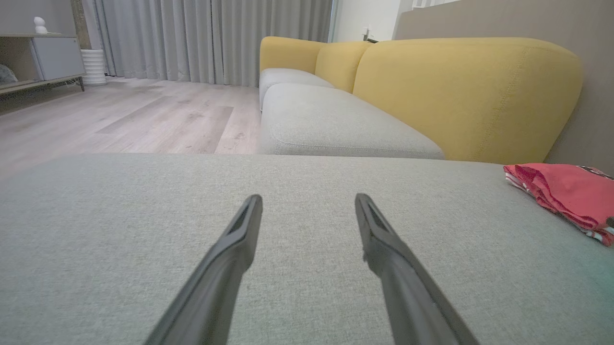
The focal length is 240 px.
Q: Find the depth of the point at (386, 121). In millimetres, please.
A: 808 millimetres
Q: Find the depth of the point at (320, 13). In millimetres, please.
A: 3093 millimetres
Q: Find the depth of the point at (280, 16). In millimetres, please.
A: 3033 millimetres
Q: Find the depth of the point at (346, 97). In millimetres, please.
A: 1179 millimetres
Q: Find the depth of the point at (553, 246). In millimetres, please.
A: 265 millimetres
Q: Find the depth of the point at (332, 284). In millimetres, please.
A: 190 millimetres
